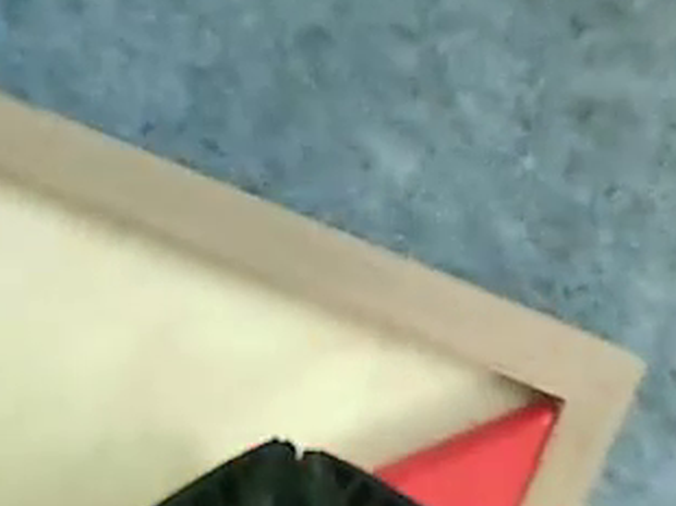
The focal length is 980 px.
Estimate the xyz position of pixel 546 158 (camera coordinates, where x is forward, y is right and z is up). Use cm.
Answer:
(15.1, 3.2, 1.5)

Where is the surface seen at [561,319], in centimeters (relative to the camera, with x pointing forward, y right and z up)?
(15.3, 3.5, -1.0)

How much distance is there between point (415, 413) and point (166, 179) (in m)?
0.052

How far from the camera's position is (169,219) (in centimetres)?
14.4

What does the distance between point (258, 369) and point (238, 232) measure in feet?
0.073

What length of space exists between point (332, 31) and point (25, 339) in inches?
2.59

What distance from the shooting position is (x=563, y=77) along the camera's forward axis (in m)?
0.150

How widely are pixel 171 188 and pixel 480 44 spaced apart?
0.051 meters

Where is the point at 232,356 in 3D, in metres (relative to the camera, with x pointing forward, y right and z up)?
(0.151, -0.016, -0.016)

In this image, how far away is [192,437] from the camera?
152 millimetres

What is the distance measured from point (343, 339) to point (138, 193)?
3.8 centimetres

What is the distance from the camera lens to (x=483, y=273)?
0.500 feet

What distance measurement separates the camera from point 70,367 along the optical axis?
0.495 ft

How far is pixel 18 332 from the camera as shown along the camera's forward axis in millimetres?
150

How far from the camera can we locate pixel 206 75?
14.9 centimetres

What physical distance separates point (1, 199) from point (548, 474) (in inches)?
3.61

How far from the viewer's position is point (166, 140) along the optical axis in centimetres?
15.0

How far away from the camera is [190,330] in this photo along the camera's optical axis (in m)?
0.151
